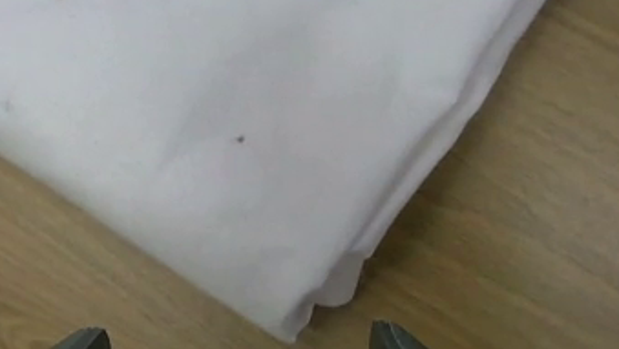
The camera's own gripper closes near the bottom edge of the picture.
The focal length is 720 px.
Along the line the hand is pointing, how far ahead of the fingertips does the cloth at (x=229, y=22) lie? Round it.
Approximately 11 cm.
